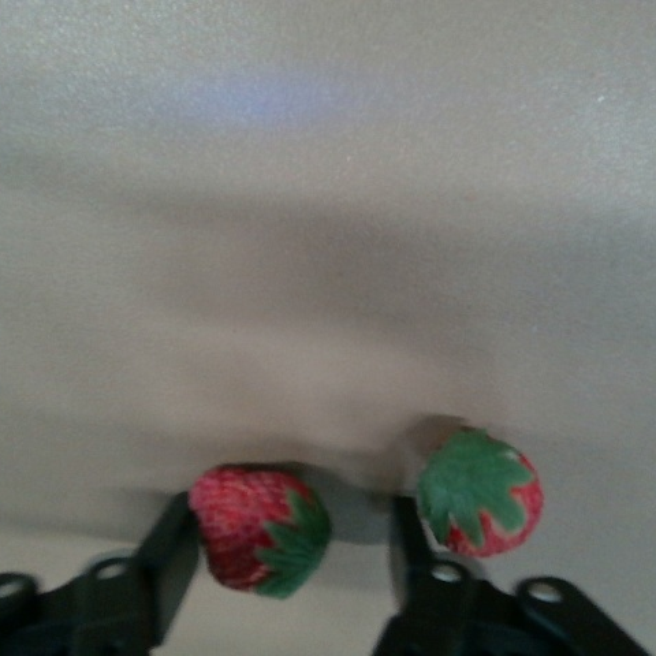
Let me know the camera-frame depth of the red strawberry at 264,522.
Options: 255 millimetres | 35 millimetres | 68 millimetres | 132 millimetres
132 millimetres

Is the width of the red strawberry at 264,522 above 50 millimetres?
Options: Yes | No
No

